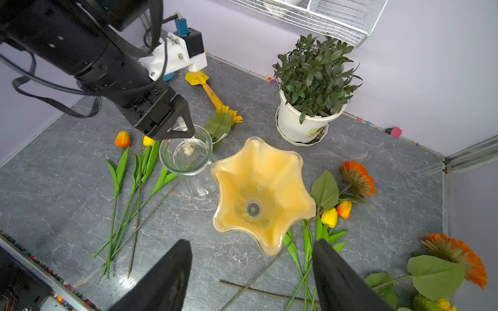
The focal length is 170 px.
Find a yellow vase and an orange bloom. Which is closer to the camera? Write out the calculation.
Yellow vase: pixel (286, 202), depth ≈ 27.6 cm
Orange bloom: pixel (355, 176), depth ≈ 43.8 cm
Comparison: 27.6 < 43.8
Closer to the camera: yellow vase
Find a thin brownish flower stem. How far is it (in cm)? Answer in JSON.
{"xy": [293, 242], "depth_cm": 40.7}
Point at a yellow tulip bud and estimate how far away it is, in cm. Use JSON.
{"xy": [329, 216], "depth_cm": 42.2}
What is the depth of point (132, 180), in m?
0.47
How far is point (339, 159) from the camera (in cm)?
52.1
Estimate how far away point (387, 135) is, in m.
0.56
